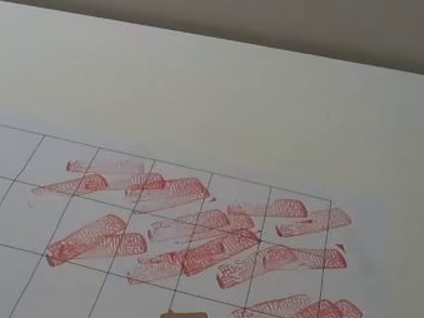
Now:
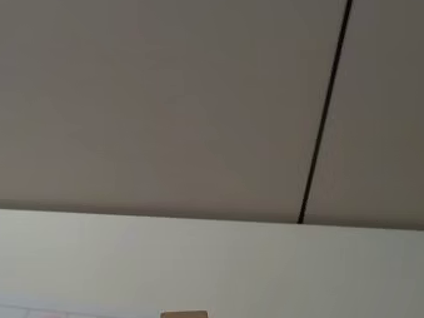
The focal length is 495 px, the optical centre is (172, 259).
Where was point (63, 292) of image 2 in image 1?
[148, 131]
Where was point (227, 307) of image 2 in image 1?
[379, 180]
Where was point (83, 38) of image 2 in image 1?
out of view
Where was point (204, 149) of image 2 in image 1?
out of view
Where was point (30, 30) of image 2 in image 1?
out of view
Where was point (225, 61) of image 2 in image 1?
out of view
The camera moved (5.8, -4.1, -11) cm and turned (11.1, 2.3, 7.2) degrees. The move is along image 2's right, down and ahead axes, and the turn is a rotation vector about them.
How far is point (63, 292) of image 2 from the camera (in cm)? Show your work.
Same point in image 1: (148, 131)
Lens distortion: small
Corrected for the turn = (148, 131) rotated by (-11.1, -2.3, -7.2) degrees = (120, 234)
Parallax in y = 234 - 292 = -58 px
Pixels from centre = 234 - 259 = -25 px
Depth = (focal length * move down - pixels from centre * move ahead) / parallax = (495 * (-4.1) - (-25) * (-11)) / (-58) = (-2029.5 - 275) / (-58) = -2304.5 / (-58) = 39.7 cm
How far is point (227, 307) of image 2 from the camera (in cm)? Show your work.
Same point in image 1: (379, 180)
Lens distortion: small
Corrected for the turn = (379, 180) rotated by (-11.1, -2.3, -7.2) degrees = (348, 254)
Parallax in x = 348 - 227 = 121 px
Pixels from centre = 348 - 172 = 176 px
Depth = (focal length * move right - pixels from centre * move ahead) / parallax = (495 * 5.8 - 176 * (-11)) / 121 = (2871 - (-1936)) / 121 = 4807 / 121 = 39.7 cm
